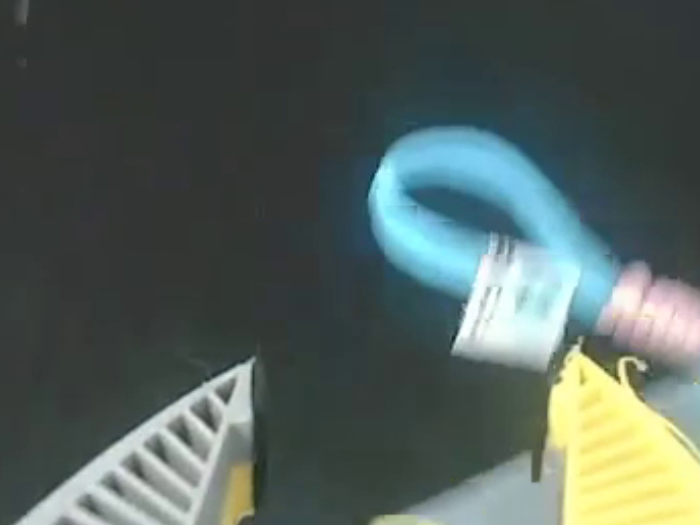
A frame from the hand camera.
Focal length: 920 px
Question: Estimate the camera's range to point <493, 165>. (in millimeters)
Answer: 321 mm

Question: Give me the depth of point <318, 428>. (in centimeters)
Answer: 27.7 cm

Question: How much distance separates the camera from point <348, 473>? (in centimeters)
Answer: 27.0 cm

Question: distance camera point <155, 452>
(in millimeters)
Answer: 109 mm

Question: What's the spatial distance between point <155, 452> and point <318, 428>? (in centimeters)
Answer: 17.0 cm

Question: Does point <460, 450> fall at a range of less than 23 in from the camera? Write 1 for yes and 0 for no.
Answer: 1

